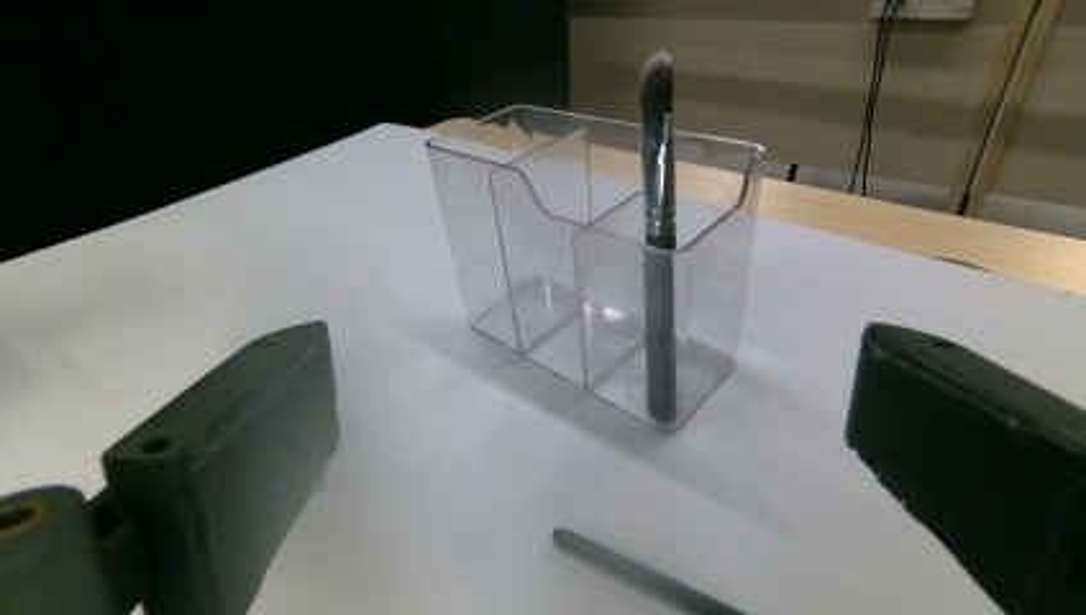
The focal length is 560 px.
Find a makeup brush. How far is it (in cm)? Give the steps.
Location: (656, 80)
Endpoints: (656, 55), (662, 421)
Size in the image = sqrt((662 - 656)**2 + (421 - 55)**2) = 366 px
Real size ~ 14.1 cm
Depth = focal length * real size / size in the image = 560 * 14.1 / 366 = 21.6 cm
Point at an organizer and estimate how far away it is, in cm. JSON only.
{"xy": [541, 265], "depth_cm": 22.1}
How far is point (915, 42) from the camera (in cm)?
110.4
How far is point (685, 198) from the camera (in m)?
0.226
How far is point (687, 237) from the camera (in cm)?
23.1
